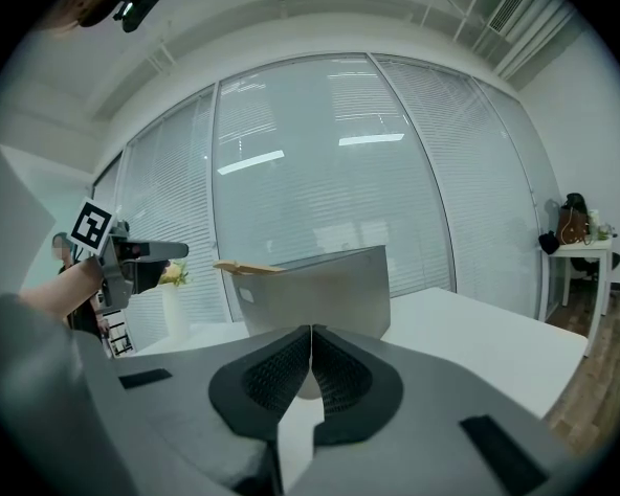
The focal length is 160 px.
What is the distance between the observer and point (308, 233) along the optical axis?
2.134 feet

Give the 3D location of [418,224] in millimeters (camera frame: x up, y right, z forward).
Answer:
(102, 478, 616)

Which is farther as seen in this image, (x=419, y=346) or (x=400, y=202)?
(x=400, y=202)

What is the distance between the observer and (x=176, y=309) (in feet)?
1.619

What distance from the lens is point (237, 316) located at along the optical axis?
666 millimetres

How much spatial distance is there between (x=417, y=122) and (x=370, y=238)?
70.5 cm

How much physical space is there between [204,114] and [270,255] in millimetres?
1048

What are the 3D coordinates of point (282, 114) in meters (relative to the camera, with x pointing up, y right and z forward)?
(0.699, -0.148, 0.679)

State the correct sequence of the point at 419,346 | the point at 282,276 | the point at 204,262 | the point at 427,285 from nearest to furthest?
the point at 282,276
the point at 419,346
the point at 427,285
the point at 204,262

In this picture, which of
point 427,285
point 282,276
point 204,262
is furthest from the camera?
point 204,262

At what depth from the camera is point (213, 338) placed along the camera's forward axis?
1.653 ft

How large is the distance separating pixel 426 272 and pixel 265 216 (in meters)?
0.755

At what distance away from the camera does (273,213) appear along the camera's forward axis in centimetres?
66.4

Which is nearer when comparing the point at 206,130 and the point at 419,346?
the point at 419,346

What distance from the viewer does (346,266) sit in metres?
0.276

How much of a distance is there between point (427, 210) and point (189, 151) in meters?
1.339

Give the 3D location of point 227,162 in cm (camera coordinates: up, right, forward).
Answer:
(42.8, -41.6, 69.3)

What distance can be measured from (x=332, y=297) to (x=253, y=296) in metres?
0.124

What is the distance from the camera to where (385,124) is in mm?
634

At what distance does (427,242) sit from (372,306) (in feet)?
1.631

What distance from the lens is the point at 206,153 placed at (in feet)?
2.318

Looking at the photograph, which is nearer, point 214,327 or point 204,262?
point 214,327

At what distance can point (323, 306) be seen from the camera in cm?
23.6
